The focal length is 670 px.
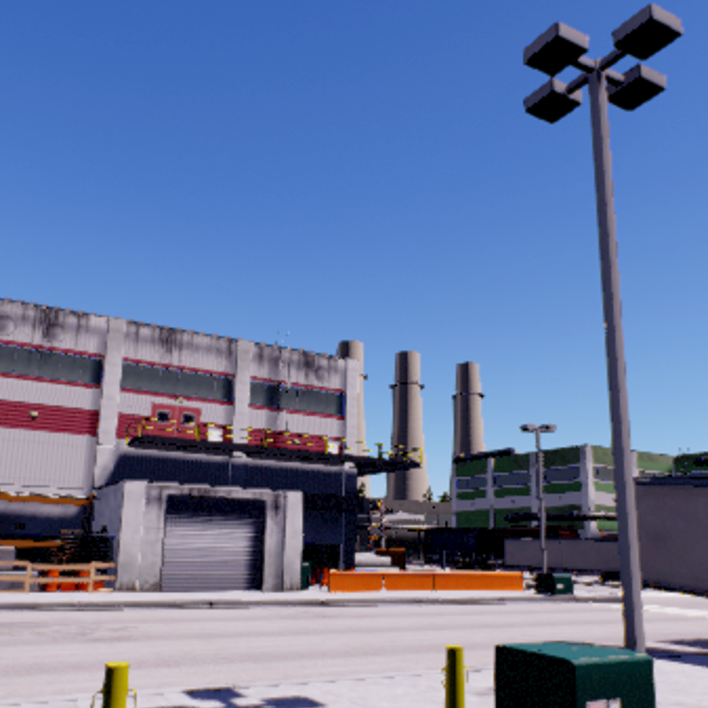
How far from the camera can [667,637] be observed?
2133 centimetres

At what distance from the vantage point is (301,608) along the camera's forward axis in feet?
87.3

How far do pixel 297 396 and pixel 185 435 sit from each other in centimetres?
813

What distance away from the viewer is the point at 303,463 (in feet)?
140

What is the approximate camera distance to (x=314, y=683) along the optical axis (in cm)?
1081

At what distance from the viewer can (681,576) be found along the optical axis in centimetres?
1686

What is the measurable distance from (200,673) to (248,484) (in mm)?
28405

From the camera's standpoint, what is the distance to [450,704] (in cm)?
722

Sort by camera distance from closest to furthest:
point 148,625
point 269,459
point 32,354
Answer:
1. point 148,625
2. point 32,354
3. point 269,459

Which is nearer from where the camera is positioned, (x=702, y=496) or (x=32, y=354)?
(x=702, y=496)

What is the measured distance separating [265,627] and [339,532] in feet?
76.5

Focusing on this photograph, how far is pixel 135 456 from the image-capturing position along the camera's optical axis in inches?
1477

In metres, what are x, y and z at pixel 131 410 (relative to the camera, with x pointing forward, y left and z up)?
(38.03, 13.09, -3.47)

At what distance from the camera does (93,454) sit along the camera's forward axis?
36.3m

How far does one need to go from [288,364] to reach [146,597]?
20.5m

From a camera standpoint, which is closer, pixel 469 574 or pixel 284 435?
pixel 469 574

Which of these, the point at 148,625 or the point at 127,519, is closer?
the point at 148,625

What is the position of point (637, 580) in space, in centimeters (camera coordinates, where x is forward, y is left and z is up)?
(904, -373, -308)

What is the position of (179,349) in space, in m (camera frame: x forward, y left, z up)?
(40.46, 10.82, 0.05)

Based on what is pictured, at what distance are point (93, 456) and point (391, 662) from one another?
87.3 ft

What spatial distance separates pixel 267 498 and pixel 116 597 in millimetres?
9192

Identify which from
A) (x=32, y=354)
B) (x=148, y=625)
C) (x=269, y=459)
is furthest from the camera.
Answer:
(x=269, y=459)

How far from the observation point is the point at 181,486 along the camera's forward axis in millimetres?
30555
